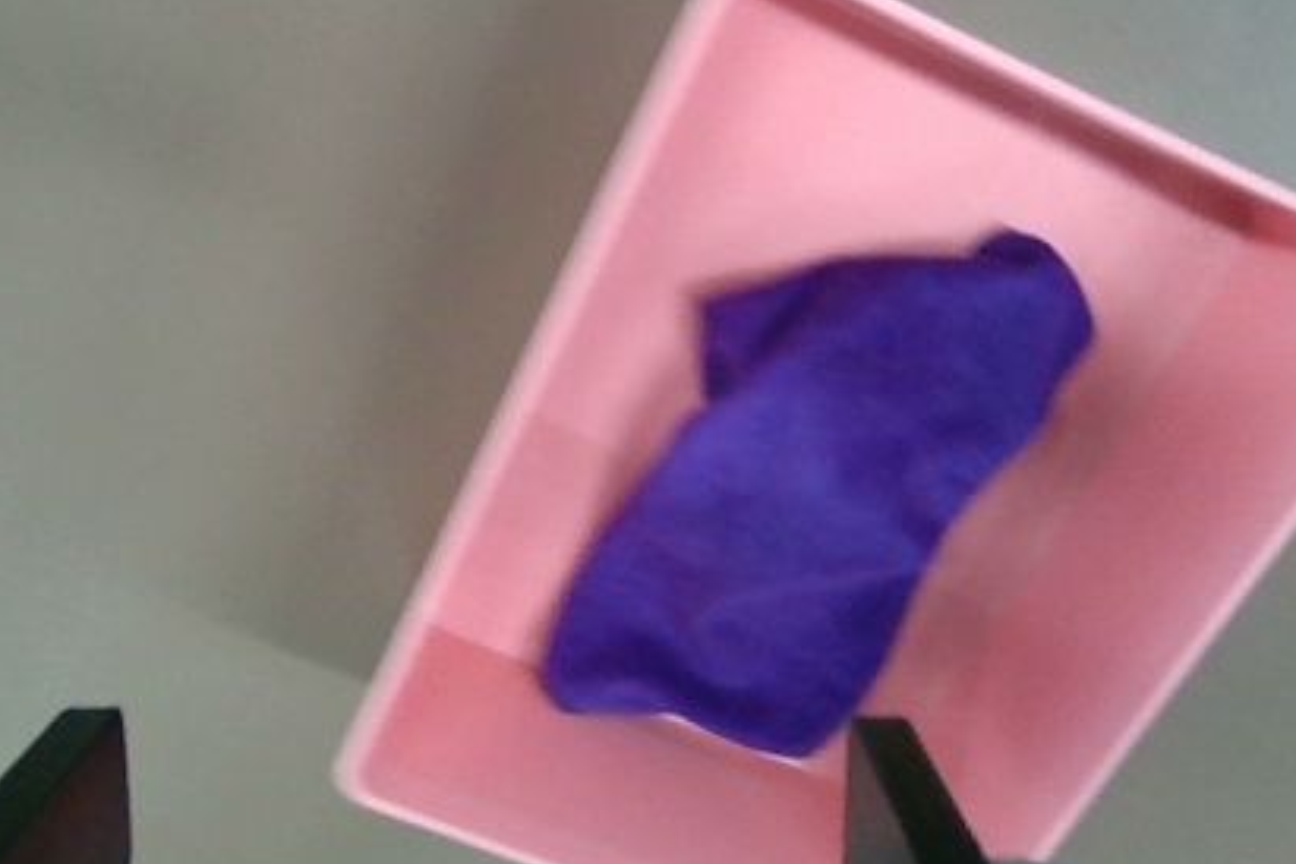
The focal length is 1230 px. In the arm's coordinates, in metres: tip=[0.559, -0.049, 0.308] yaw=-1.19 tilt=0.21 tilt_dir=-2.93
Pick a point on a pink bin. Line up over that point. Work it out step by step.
Pink bin: pixel (815, 121)
Going straight down, the gripper lands at: (571, 199)
Error right in the image ~ 0.088 m
Error up in the image ~ 0.029 m
Image right, in the arm's axes = (cos(yaw), sin(yaw)) = (cos(-1.19), sin(-1.19)) = (0.372, -0.928)
Image up, in the arm's axes = (-sin(yaw), cos(yaw)) = (0.928, 0.372)
Move = error right * image right + error up * image up = 0.088 * (0.372, -0.928) + 0.029 * (0.928, 0.372) = (0.060, -0.071) m
Goal = tip + move = (0.559, -0.049) + (0.060, -0.071) = (0.619, -0.120) m
Length of the move = sqrt(0.060**2 + (-0.071)**2) = 0.093 m
Lined up before the move (within 0.02 m)? 0.093 >= 0.02, so no
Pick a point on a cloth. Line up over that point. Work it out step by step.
Cloth: pixel (739, 600)
Going straight down, the gripper lands at: (571, 199)
Error right in the image ~ 0.066 m
Error up in the image ~ -0.158 m
Image right, in the arm's axes = (cos(yaw), sin(yaw)) = (cos(-1.19), sin(-1.19)) = (0.372, -0.928)
Image up, in the arm's axes = (-sin(yaw), cos(yaw)) = (0.928, 0.372)
Move = error right * image right + error up * image up = 0.066 * (0.372, -0.928) + (-0.158) * (0.928, 0.372) = (-0.122, -0.120) m
Goal = tip + move = (0.559, -0.049) + (-0.122, -0.120) = (0.437, -0.169) m
Length of the move = sqrt((-0.122)**2 + (-0.120)**2) = 0.171 m
Lined up before the move (within 0.02 m)? 0.171 >= 0.02, so no
